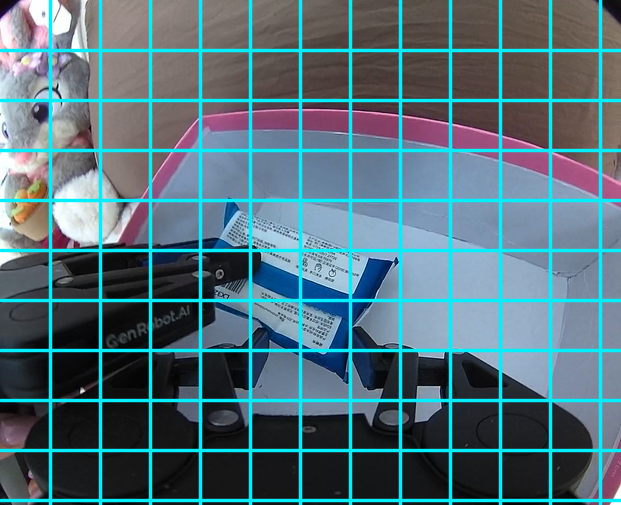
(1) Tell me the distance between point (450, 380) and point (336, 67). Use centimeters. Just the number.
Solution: 16.7
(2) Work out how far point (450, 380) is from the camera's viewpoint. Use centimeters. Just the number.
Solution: 7.2
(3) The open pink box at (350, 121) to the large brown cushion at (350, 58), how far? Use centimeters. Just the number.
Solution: 4.4
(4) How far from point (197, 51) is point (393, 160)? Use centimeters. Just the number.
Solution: 17.1
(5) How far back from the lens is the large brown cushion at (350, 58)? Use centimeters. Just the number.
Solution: 13.2
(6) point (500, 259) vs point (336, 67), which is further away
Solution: point (500, 259)
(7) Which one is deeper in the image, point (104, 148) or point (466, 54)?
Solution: point (104, 148)
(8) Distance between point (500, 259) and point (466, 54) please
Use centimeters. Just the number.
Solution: 13.9
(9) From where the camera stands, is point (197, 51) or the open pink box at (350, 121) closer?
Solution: open pink box at (350, 121)
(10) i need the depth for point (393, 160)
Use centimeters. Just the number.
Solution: 14.5
